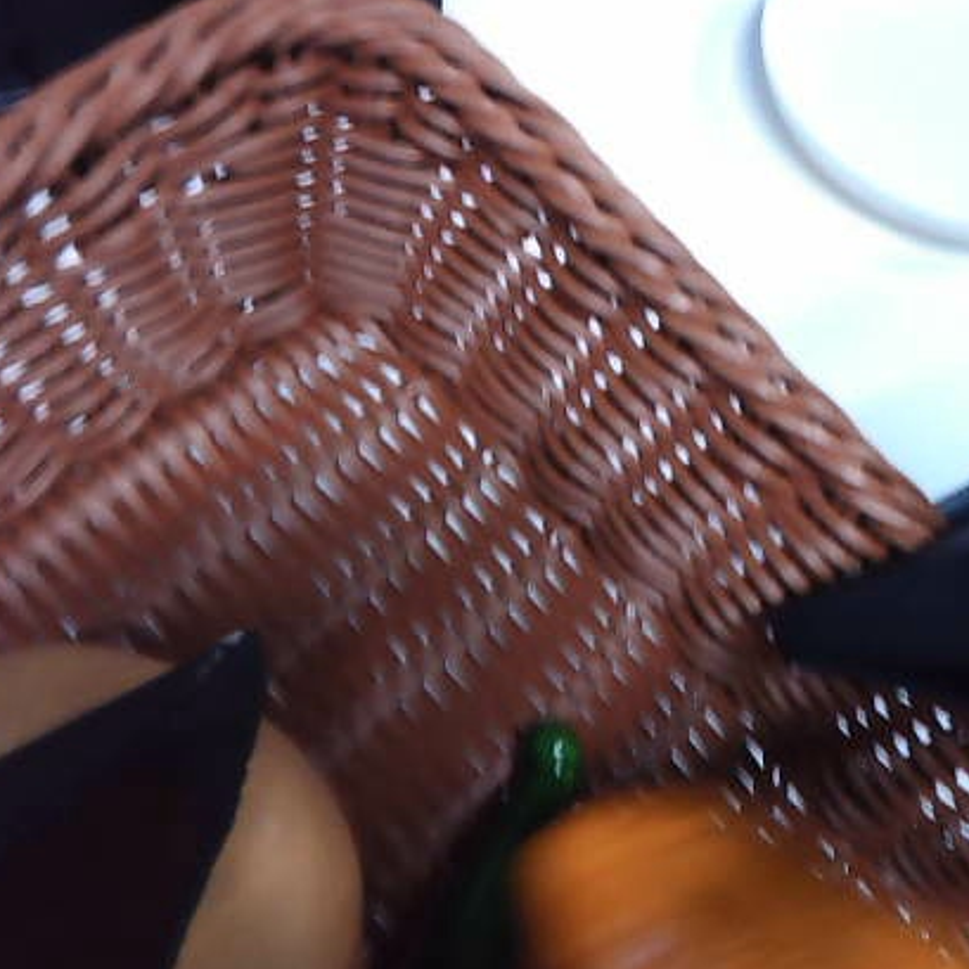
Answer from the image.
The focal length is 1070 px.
my fingertips and the basket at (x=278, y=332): how far apart?
[1] 6.0 inches [2] 3.8 inches
Answer: [1]
the move, not forward, that aims the claw at the dark green cucumber?
[1] left 1.2 inches and down 3.4 inches [2] right 1.2 inches and up 3.4 inches [3] left 1.2 inches and up 3.4 inches [4] right 1.2 inches and down 3.4 inches
Answer: [1]
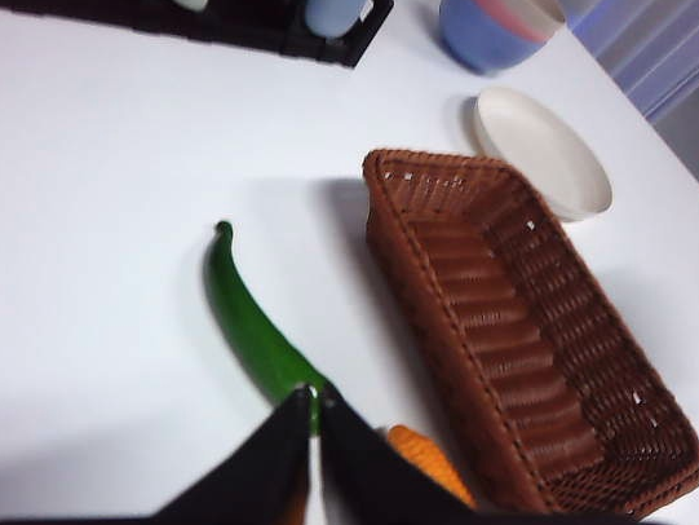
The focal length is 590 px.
my fingertips and the basket at (x=567, y=423): how far apart?
[1] 31.0 inches [2] 3.3 inches [3] 14.6 inches [4] 6.9 inches
Answer: [3]
